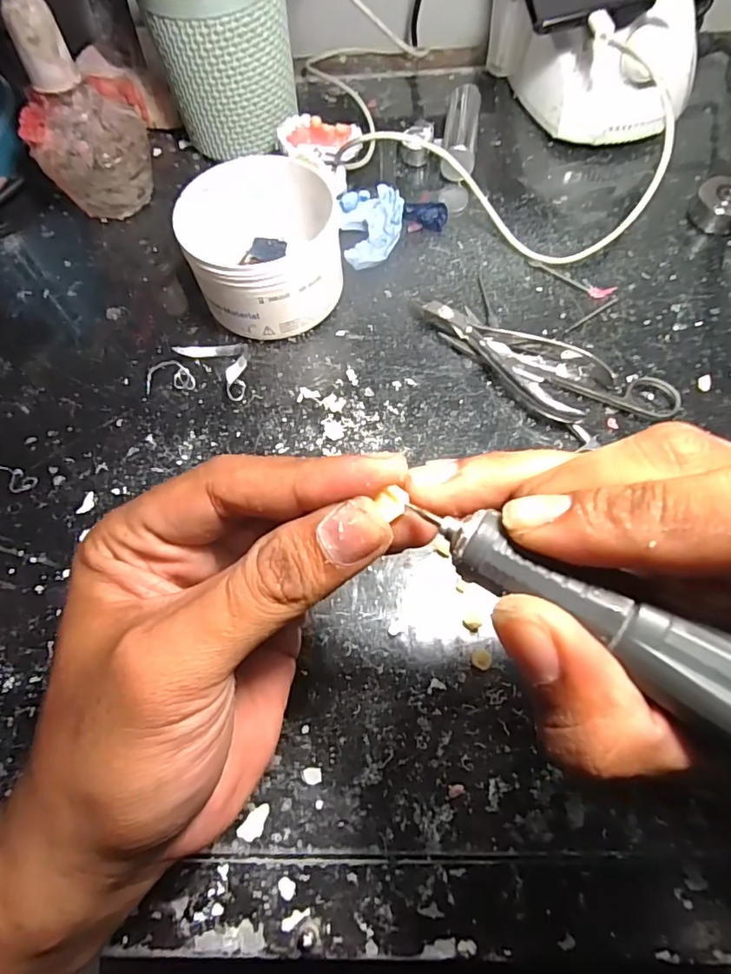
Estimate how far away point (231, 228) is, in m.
0.289
